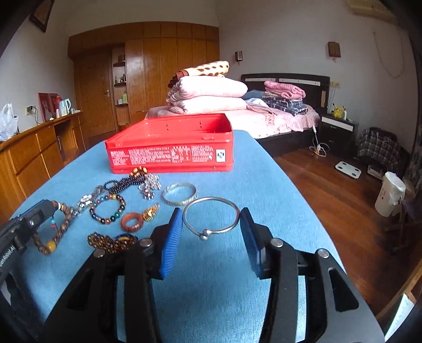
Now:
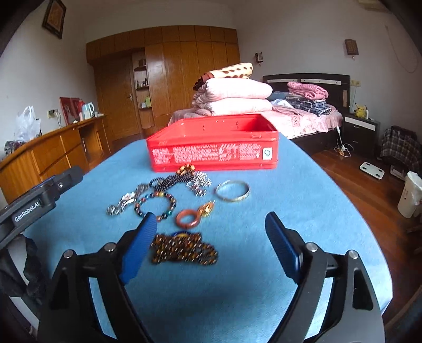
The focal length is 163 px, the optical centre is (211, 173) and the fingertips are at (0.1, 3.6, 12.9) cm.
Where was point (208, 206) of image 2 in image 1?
[151, 210]
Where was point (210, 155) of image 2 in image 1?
[162, 157]
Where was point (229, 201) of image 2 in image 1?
[174, 204]
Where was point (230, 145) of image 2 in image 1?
[182, 147]
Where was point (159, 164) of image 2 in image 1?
[117, 165]
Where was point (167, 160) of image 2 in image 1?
[124, 162]
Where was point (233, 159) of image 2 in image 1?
[186, 161]
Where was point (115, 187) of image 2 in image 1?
[77, 188]
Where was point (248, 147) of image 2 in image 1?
[200, 149]
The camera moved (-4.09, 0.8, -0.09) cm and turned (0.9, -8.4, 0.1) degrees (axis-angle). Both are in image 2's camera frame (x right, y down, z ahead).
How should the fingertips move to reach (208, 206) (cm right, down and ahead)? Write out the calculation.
In image 1: (151, 210)
Lens distortion: too large to triangulate
Depth by eye ≈ 19.2 cm
Right of the camera = (x - centre x) × depth / focal length = (208 - 211) × 19.2 / 163 = -0.4 cm
Down from the camera = (y - centre y) × depth / focal length = (206 - 173) × 19.2 / 163 = 3.9 cm
Offset = (right, down, depth) - fingertips = (-0.4, 3.9, 19.2) - (0.1, 3.6, 12.9) = (-0.5, 0.3, 6.3) cm
Would the fingertips close on that exact spot? no
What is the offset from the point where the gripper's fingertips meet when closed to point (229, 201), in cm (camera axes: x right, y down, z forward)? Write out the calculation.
In image 1: (174, 204)
Lens distortion: small
Without the rotation = (174, 204) rotated by (-0.9, 8.4, -0.1) degrees = (198, 206)
Shift in x = 198 - 229 = -31 px
Pixels from centre = 198 - 211 = -13 px
Depth = (focal length × move right - pixels from centre × move ahead) / shift = (163 × (-4.09) - (-13) × (-0.09)) / (-31) = (-666.67 - 1.17) / (-31) = -667.84 / (-31) = 21.5 cm
Right of the camera = (x - centre x) × depth / focal length = (229 - 211) × 21.5 / 163 = 2.4 cm
Down from the camera = (y - centre y) × depth / focal length = (201 - 173) × 21.5 / 163 = 3.7 cm
Offset = (right, down, depth) - fingertips = (2.4, 3.7, 21.5) - (0.1, 3.6, 12.9) = (2.3, 0.1, 8.6) cm
Would the fingertips close on that exact spot? no
